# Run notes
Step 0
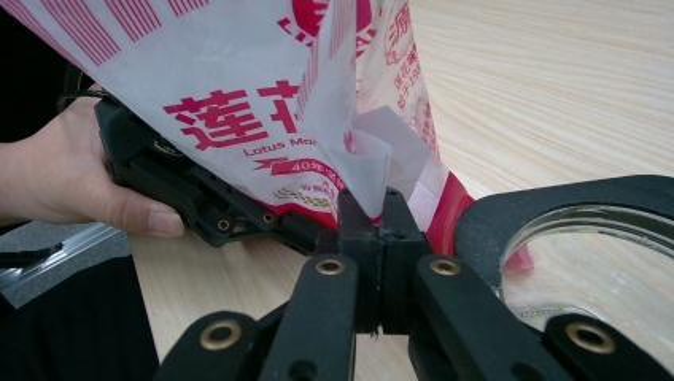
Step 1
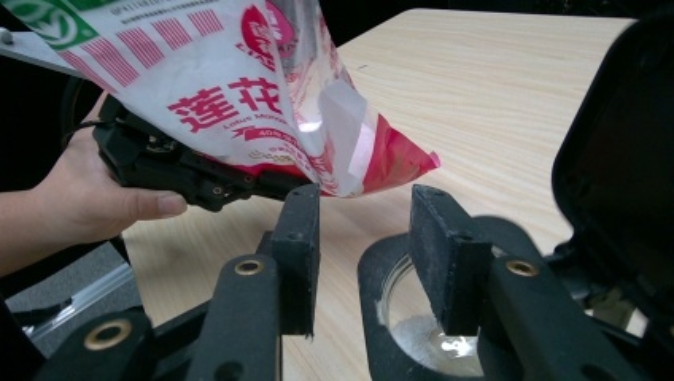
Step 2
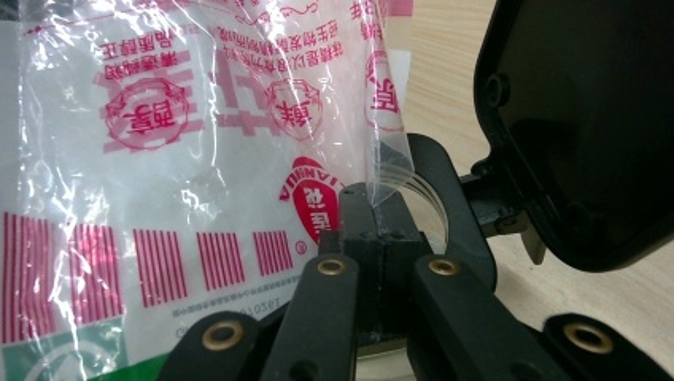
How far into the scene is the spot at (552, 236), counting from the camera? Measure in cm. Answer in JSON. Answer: {"estimate_cm": 8.9}
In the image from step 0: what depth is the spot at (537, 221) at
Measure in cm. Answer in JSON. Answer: {"estimate_cm": 10.4}
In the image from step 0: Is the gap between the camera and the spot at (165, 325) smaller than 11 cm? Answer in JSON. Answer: {"estimate": false}
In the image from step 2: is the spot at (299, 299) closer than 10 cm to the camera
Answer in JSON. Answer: {"estimate": true}
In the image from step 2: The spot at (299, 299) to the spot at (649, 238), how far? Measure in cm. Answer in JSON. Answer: {"estimate_cm": 6.6}
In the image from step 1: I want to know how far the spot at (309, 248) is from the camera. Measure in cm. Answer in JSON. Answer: {"estimate_cm": 7.3}
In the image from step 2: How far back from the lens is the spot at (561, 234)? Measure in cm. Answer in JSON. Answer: {"estimate_cm": 8.7}
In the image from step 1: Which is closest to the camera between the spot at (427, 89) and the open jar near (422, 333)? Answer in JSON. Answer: {"estimate": "open jar near (422, 333)"}
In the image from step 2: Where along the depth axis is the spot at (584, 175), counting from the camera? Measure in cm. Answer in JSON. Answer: {"estimate_cm": 7.9}
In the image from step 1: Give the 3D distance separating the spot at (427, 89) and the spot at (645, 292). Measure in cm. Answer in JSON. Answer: {"estimate_cm": 34.5}
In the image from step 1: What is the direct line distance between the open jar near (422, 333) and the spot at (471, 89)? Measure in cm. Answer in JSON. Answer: {"estimate_cm": 29.3}
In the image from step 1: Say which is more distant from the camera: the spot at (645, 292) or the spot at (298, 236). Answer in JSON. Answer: {"estimate": "spot at (645, 292)"}
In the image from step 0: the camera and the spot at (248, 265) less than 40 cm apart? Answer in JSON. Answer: {"estimate": true}
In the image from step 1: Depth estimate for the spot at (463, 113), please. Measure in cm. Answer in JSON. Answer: {"estimate_cm": 35.7}
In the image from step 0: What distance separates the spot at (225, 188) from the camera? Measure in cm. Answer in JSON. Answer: {"estimate_cm": 16.6}
